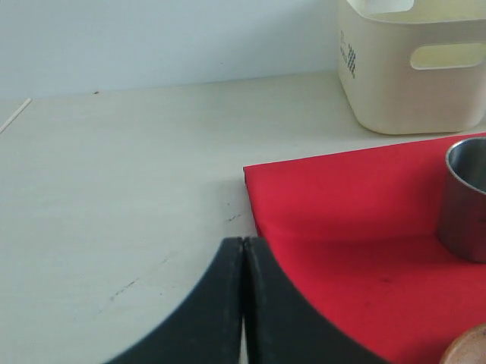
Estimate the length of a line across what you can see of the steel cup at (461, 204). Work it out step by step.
True span ≈ 9.4 cm
Endpoints: (461, 141), (461, 256)
Span in the image = 256 − 141 = 115 px
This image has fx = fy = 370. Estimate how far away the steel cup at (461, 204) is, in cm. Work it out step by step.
Distance from the camera = focal length × true span / span in the image = 370 × 9.4 / 115 = 30.2 cm
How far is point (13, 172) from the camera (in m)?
0.491
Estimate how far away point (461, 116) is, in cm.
45.5
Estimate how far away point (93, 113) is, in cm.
61.3
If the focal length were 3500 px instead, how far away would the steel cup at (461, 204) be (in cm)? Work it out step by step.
Distance from the camera = focal length × true span / span in the image = 3500 × 9.4 / 115 = 286.1 cm
